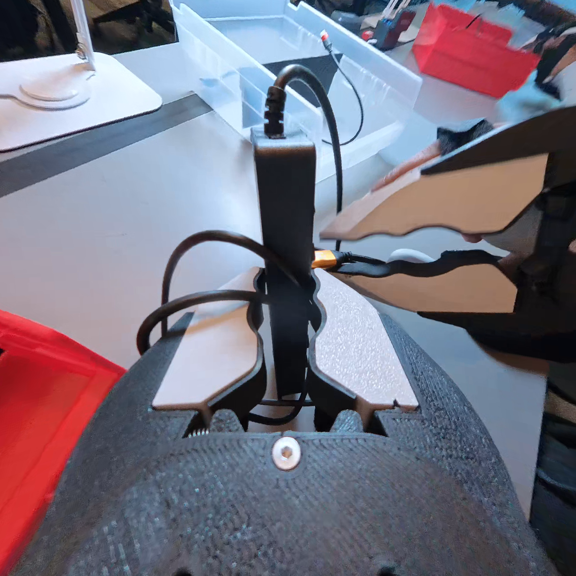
Is the camera more than 6 centimetres away from the spot at (x=518, y=227)? Reply YES or NO.
YES

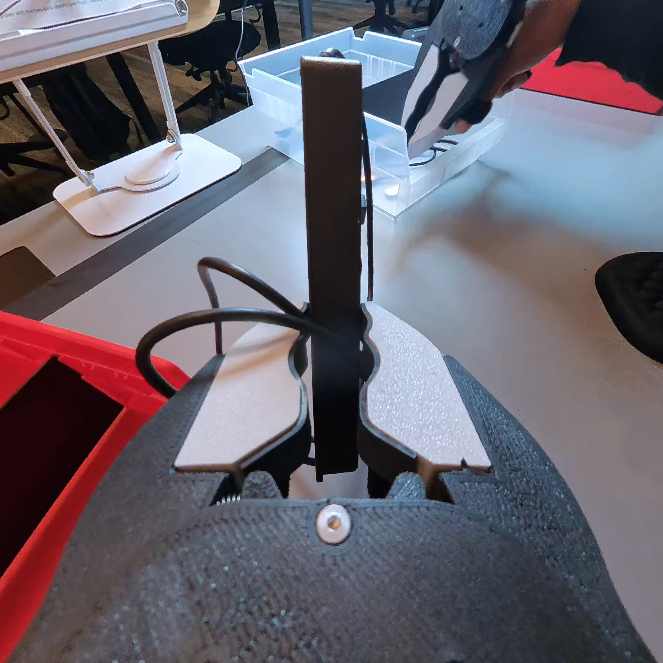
Is the camera more than 20 centimetres away from the spot at (x=92, y=214)? Reply YES or NO.
YES

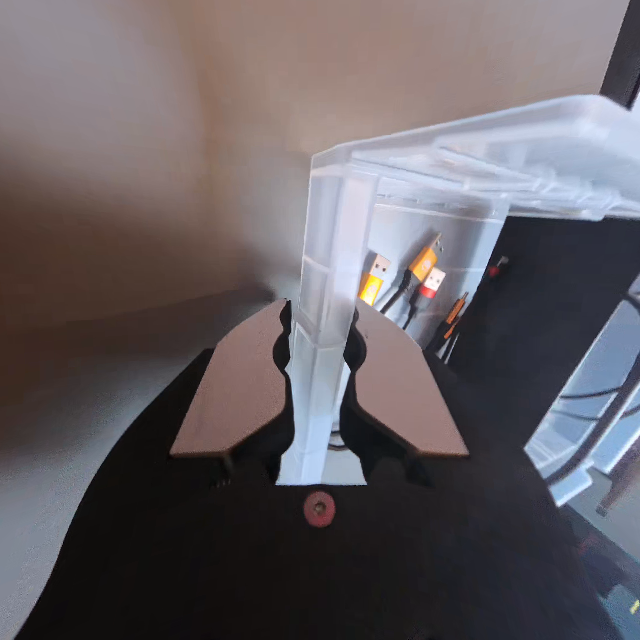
Is the camera more than 20 centimetres away from the spot at (x=187, y=380)? Reply YES or NO.
NO

